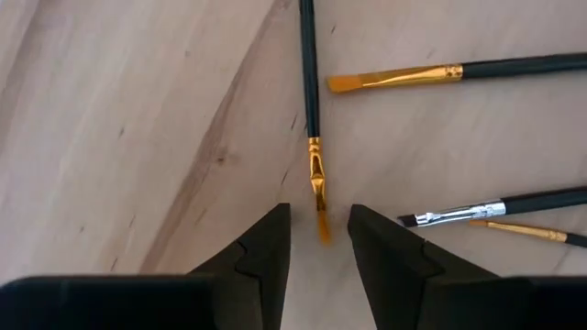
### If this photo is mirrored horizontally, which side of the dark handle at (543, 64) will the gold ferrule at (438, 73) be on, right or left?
right

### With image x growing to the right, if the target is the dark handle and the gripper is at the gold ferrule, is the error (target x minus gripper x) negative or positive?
positive

